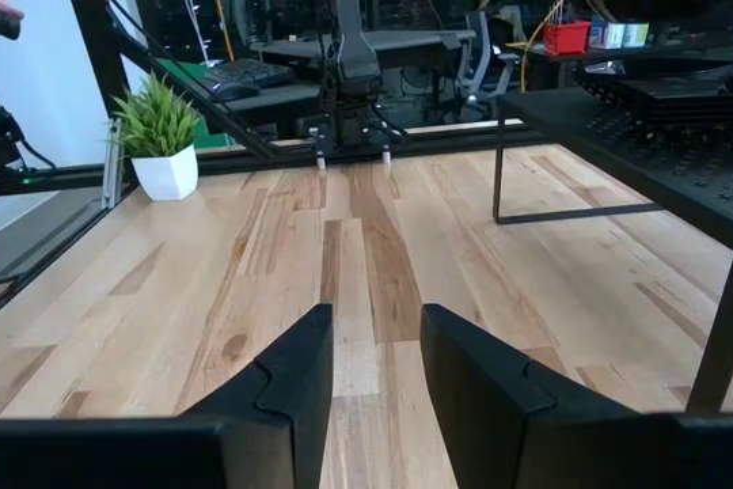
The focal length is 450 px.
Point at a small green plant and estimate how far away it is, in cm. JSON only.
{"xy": [159, 117], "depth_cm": 58.2}
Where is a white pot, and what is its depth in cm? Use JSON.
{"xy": [167, 171], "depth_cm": 61.6}
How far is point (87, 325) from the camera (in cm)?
39.3
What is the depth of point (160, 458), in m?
0.037
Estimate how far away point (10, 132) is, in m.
0.598
